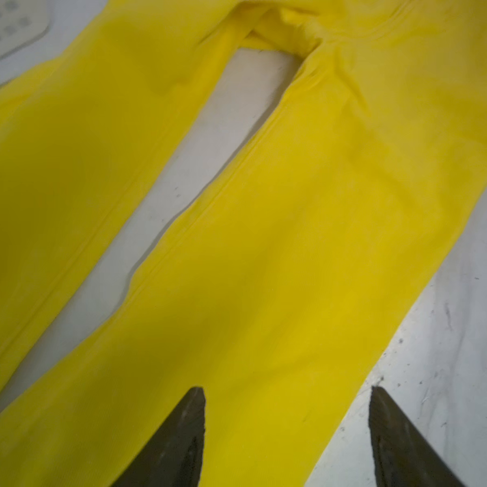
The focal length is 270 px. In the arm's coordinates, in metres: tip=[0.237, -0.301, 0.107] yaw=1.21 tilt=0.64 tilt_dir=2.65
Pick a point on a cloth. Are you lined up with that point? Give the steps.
Cloth: at (299, 253)
Where the gripper would land if it went straight down: (258, 352)
Gap right in the picture ≈ 0.027 m
Gap up in the picture ≈ 0.059 m
Picture right, in the arm's axes = (cos(yaw), sin(yaw)) = (cos(1.21), sin(1.21)) = (0.353, 0.936)
Picture up, in the arm's axes = (-sin(yaw), cos(yaw)) = (-0.936, 0.353)
Move = gap right · picture right + gap up · picture up = 0.027 · (0.353, 0.936) + 0.059 · (-0.936, 0.353) = (-0.046, 0.046) m
New position = tip + move = (0.237, -0.301) + (-0.046, 0.046) = (0.191, -0.255) m
Distance to move = √((-0.046)² + 0.046²) = 0.065 m
Lined up (within 0.02 m)? 0.065 ≥ 0.02, so no
